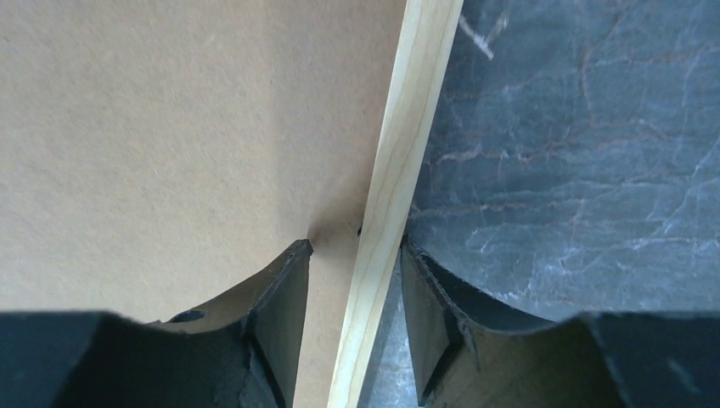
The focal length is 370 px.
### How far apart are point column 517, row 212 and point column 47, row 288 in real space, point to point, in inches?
Approx. 10.5 in.

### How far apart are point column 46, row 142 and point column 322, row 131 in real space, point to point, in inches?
Approx. 5.4 in.

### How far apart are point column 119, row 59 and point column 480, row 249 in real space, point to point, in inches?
Approx. 6.2 in.

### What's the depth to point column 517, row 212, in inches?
Approx. 5.3 in.

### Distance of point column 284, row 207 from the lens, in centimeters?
Approx. 15.2 cm.

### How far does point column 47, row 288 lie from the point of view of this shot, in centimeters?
Approx. 22.1 cm.

